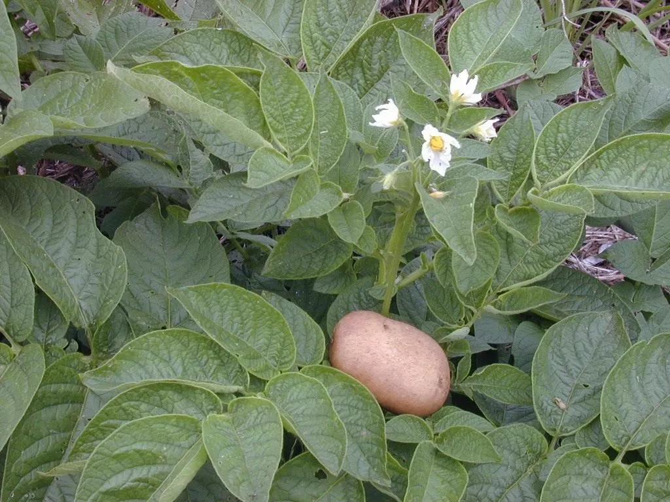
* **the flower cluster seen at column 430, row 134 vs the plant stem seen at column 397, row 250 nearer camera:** flower cluster
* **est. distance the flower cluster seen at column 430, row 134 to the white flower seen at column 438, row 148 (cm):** 1.0
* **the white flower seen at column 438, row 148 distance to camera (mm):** 609
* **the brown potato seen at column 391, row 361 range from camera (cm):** 68.0
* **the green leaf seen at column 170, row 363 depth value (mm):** 630
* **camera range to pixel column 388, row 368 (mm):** 678
